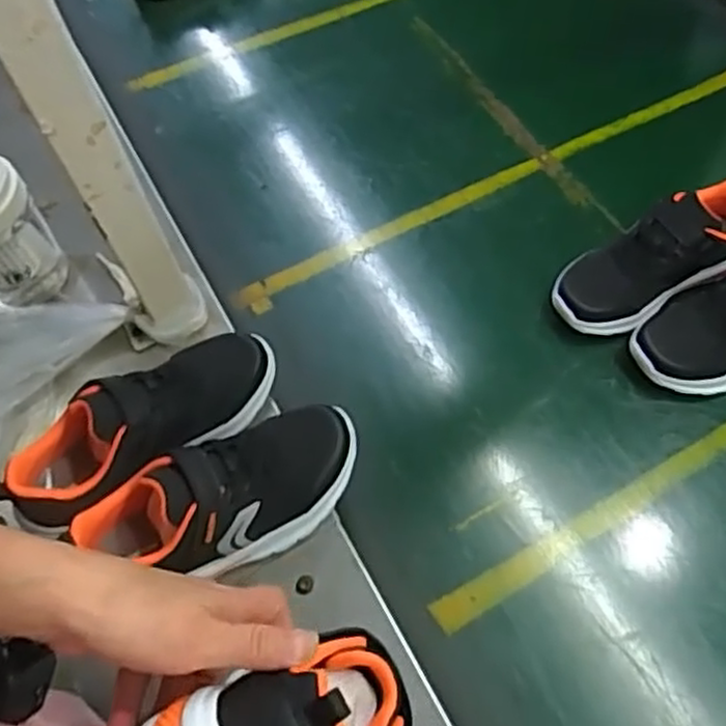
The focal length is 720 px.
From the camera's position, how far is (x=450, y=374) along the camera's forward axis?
2.213 feet

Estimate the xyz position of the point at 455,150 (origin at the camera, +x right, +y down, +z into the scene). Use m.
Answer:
(0.111, -0.253, 0.836)

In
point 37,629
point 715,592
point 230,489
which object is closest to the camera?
point 37,629

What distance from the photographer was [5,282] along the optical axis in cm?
66.0

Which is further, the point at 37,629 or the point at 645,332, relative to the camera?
the point at 645,332

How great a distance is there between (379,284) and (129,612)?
448 millimetres

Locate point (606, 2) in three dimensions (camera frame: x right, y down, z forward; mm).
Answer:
(342, -507, 953)

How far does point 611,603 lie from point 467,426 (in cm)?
18.3

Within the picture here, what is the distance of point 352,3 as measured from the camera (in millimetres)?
955

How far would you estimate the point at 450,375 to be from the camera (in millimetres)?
675

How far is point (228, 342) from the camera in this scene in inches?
24.81

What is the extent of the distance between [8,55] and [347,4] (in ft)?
2.168

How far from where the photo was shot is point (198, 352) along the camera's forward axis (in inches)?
24.27

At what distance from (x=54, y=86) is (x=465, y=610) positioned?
469 mm

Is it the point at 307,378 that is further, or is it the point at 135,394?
the point at 307,378

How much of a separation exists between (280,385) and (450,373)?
159 mm

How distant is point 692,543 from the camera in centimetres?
60.2

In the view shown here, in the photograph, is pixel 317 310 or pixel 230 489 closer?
pixel 230 489

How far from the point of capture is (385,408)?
0.670 meters

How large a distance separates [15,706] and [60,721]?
0.185ft

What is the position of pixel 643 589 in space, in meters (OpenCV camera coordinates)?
(0.227, 0.181, 0.587)

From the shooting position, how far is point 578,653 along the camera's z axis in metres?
0.570

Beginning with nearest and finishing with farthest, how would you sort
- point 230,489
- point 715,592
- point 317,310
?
point 230,489
point 715,592
point 317,310
